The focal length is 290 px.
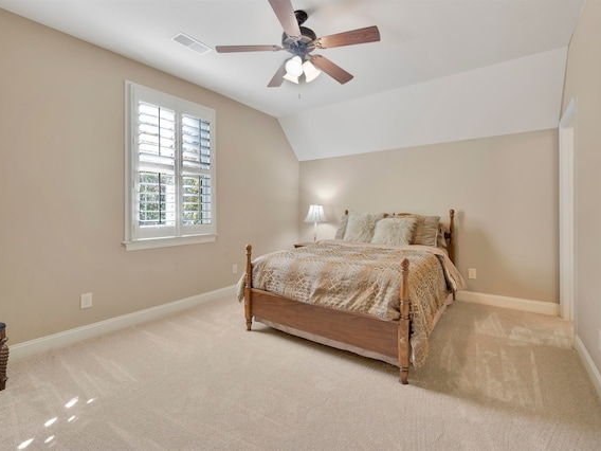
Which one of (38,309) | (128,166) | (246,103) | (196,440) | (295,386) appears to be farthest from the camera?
(246,103)

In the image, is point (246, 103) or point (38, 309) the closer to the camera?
point (38, 309)

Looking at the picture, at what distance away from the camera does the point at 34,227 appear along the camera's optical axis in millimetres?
2444

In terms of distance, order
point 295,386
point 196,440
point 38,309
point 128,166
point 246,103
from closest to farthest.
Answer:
point 196,440, point 295,386, point 38,309, point 128,166, point 246,103

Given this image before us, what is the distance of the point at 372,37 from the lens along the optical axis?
1936 millimetres

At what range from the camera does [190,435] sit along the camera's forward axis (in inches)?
59.7

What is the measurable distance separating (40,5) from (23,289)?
2169 millimetres

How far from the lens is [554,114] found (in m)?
2.99

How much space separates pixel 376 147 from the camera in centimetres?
430

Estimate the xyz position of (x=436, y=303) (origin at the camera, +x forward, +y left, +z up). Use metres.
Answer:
(2.42, -1.18, -0.67)

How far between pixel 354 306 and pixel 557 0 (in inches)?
104

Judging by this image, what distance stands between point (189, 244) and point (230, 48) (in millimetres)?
2200

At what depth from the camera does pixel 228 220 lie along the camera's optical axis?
3.98 metres

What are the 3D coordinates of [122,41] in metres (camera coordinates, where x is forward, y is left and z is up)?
(2.70, 1.60, 1.66)

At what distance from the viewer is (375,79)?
3.25 m

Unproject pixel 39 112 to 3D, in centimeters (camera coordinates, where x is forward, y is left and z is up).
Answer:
(246, 211, 92)

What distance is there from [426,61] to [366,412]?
3.09m

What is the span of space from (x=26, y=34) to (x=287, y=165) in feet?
10.7

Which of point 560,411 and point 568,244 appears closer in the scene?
point 560,411

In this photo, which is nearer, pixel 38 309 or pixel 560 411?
pixel 560 411

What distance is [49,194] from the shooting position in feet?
8.23

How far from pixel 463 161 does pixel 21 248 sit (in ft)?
15.0

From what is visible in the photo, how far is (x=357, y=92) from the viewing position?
3.61m
